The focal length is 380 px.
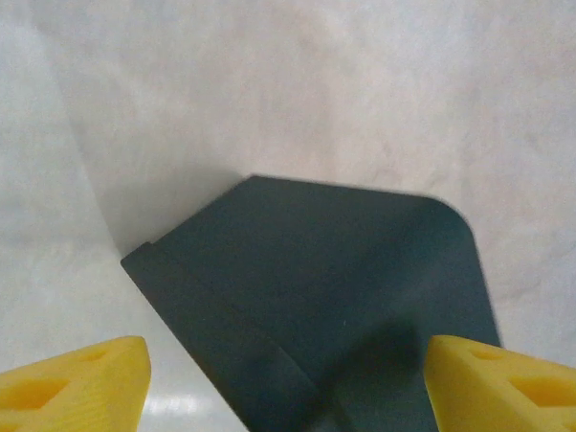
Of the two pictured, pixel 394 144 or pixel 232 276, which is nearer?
pixel 232 276

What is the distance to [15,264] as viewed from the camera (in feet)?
0.497

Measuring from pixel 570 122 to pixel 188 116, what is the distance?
0.401 metres

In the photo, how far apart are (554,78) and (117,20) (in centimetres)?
38.4

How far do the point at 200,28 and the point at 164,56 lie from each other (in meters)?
0.023

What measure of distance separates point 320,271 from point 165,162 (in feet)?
0.355

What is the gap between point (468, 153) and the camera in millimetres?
302

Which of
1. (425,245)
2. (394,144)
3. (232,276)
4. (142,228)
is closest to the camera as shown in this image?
(425,245)

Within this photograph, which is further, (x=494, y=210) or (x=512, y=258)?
(x=512, y=258)

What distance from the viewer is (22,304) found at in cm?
15.5

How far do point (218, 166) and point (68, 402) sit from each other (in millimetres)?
142

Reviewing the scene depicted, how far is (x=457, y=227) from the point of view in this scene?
0.328 feet

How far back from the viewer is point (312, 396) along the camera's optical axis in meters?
0.079

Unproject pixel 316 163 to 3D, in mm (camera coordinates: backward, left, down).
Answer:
(-223, -17, -31)

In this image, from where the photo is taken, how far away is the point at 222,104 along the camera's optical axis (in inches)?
7.35

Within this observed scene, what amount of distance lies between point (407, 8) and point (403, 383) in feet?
0.773

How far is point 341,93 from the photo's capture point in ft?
0.737

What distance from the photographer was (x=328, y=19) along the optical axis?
21.2 centimetres

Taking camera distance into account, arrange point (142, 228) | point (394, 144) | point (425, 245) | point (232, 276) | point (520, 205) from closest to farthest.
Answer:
point (425, 245) < point (232, 276) < point (142, 228) < point (394, 144) < point (520, 205)

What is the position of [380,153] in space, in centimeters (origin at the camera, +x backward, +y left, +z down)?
(-25.0, -6.1, -4.1)

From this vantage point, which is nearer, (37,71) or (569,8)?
(37,71)

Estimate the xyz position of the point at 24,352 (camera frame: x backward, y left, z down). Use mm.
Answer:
(-158, 113, 58)

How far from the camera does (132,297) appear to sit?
17.9 centimetres
